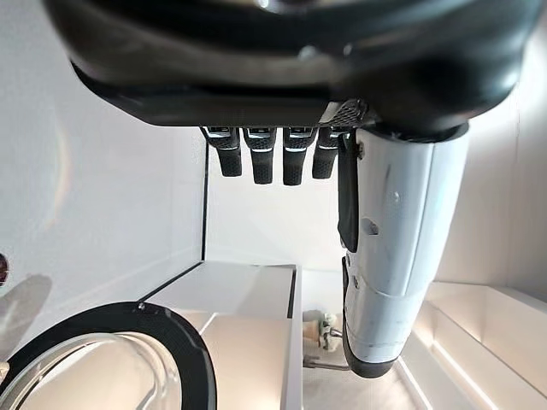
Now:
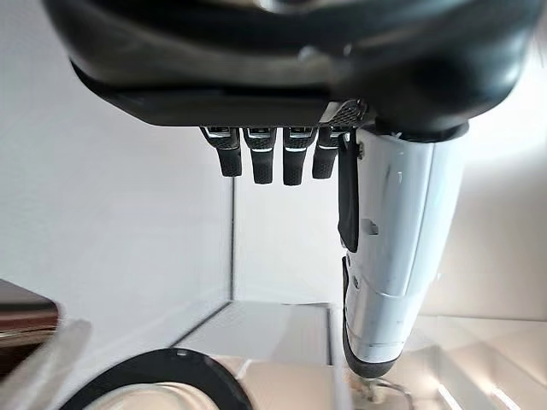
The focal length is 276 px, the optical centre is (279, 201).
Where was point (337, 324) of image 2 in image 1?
[300, 282]
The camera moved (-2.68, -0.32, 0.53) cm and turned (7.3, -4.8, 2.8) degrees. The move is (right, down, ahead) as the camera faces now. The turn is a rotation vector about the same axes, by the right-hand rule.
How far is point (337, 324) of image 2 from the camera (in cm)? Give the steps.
In image 1: (300, 282)
Lens distortion: small
With the camera's turn undone = (300, 282) rotated by (-7.3, 4.8, -2.8) degrees = (330, 321)
Parallax in x = 330 − 337 = -7 px, too small to triangulate
Depth ≈ 136.6 cm
